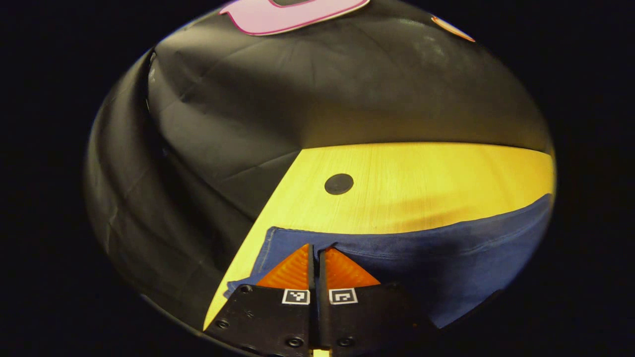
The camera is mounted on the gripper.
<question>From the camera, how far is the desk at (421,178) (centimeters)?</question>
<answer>Around 23.7 centimeters.</answer>
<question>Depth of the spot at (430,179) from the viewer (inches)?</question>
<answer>Around 9.0 inches.</answer>
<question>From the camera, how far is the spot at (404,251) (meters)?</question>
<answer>The camera is 0.152 meters from the spot at (404,251).</answer>
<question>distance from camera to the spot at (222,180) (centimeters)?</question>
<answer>It's roughly 50.4 centimeters from the lens.</answer>
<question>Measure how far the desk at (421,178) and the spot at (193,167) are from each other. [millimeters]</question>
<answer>Close to 682 millimeters.</answer>
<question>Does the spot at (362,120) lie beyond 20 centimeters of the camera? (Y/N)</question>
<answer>Y</answer>
